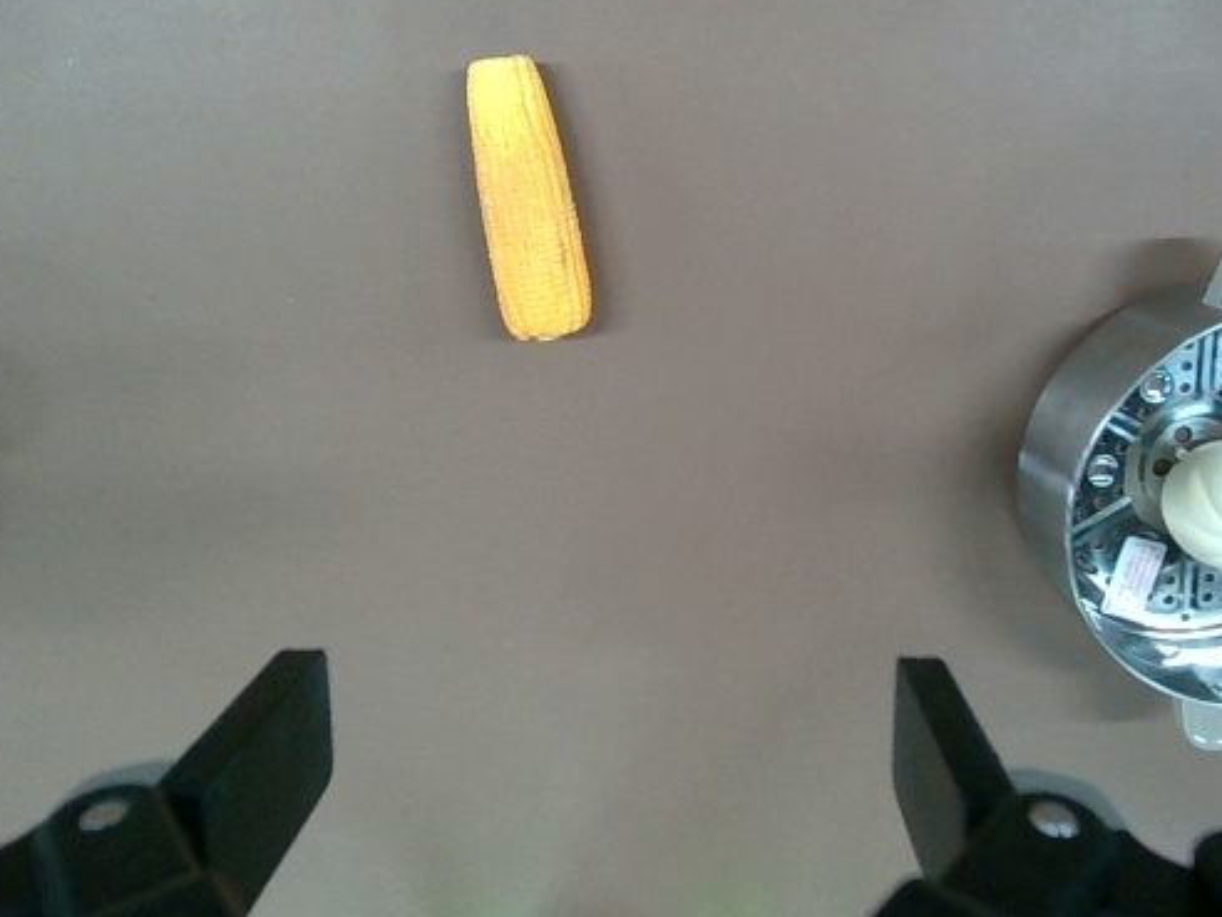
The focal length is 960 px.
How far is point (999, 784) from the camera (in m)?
0.116
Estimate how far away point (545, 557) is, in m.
0.602
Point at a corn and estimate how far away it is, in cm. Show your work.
Location: (530, 197)
Edges: (498, 58), (554, 339)
Size in pixels = sqrt((554 - 498)**2 + (339 - 58)**2) = 287 px
True size ~ 15.1 cm
Depth = focal length * true size / size in pixels = 960 * 15.1 / 287 = 50.5 cm
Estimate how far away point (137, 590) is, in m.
0.600
